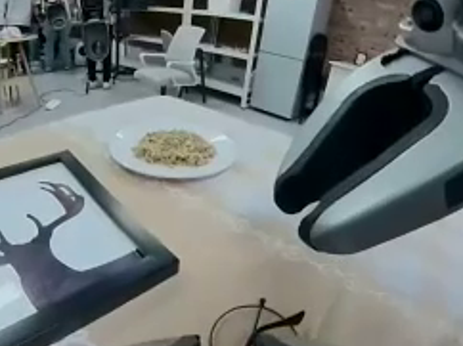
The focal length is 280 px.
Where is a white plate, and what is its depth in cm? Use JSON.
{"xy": [125, 140], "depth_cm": 33.5}
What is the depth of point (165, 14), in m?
3.393
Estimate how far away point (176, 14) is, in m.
3.308
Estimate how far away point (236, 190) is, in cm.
29.1
